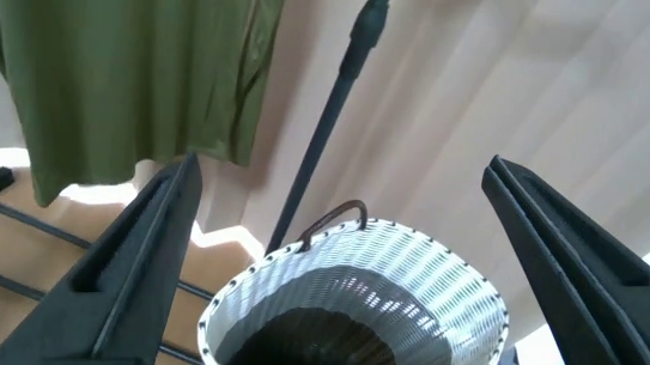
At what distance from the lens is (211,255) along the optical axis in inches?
38.41

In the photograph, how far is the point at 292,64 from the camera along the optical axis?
755 mm

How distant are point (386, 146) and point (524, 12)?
36.3 cm

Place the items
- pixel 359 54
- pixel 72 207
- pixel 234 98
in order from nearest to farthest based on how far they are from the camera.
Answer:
pixel 359 54, pixel 234 98, pixel 72 207

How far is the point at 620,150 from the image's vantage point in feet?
2.600

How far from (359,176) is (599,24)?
21.21 inches

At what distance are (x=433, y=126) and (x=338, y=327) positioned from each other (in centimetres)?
48.8

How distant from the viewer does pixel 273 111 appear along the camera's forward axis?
2.734 ft

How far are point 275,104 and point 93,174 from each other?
0.367m

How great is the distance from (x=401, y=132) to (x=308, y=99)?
216 millimetres

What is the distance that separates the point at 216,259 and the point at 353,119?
19.30 inches

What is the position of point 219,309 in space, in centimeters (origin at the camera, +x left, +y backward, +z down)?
(14.5, -52.7, 17.4)

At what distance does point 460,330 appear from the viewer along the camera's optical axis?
73.5 centimetres

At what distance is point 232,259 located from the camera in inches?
39.04

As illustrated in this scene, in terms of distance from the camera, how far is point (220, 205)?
104.8cm

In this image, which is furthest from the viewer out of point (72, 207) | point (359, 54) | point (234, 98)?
point (72, 207)

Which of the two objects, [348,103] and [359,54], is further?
[348,103]

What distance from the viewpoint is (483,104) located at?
799 mm

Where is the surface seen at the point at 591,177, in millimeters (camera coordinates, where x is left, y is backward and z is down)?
(-575, -846, -10)

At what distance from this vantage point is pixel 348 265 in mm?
787

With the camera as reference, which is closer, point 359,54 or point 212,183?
point 359,54

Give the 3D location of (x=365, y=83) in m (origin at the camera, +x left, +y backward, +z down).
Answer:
(-0.080, -0.779, -0.197)

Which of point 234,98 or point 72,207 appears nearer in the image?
point 234,98
